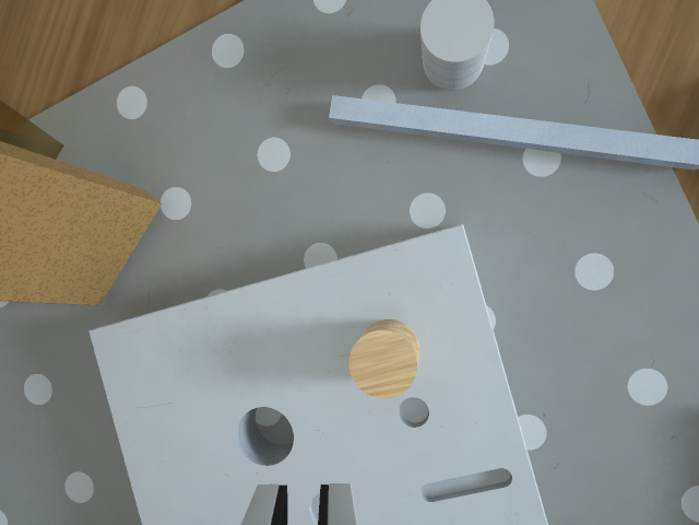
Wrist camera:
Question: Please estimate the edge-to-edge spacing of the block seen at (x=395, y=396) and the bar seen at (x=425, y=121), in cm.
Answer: 3.4

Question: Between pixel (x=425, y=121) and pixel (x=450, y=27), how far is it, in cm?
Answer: 3.7

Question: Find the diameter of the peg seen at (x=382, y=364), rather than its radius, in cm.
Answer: 2.3

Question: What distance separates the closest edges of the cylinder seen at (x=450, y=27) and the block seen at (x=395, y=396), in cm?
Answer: 5.5

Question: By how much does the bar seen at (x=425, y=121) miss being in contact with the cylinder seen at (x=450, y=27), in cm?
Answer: 1.0

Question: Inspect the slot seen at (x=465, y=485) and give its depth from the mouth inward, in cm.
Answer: 0.5

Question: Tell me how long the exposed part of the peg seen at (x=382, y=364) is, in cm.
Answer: 2.7

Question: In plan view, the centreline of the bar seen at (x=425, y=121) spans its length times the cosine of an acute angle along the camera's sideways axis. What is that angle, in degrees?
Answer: 9

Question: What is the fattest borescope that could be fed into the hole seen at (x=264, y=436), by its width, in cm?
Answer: 2.3

